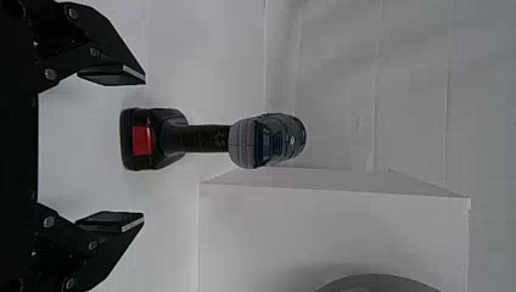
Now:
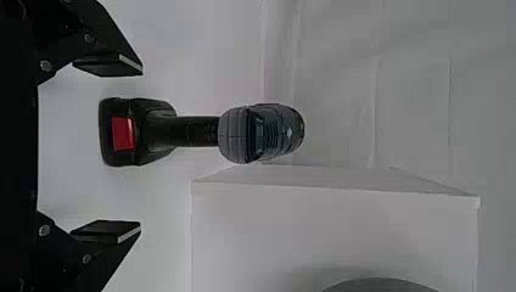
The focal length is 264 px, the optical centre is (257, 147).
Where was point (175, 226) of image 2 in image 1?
[184, 226]
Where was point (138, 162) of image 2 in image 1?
[154, 166]
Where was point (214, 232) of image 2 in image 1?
[220, 232]
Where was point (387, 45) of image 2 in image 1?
[387, 50]
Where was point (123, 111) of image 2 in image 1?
[142, 120]
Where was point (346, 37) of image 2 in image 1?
[346, 42]
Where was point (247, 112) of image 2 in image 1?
[255, 123]
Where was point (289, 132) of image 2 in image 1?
[292, 140]
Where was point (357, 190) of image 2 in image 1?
[355, 192]
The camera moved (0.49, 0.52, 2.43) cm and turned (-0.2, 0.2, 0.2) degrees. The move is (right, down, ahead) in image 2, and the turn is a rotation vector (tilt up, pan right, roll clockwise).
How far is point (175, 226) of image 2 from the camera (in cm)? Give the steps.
Same point in image 1: (184, 226)
Lens distortion: small
Corrected for the turn = (184, 226) rotated by (0.2, -0.2, -0.2) degrees = (183, 225)
Shift in x = 183 - 175 = 8 px, too small to triangulate
Depth ≈ 37.5 cm
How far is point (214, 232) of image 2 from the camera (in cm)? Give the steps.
Same point in image 1: (220, 232)
Lens distortion: small
Corrected for the turn = (220, 232) rotated by (0.2, -0.2, -0.2) degrees = (219, 231)
Shift in x = 219 - 214 = 5 px, too small to triangulate
Depth ≈ 41.5 cm
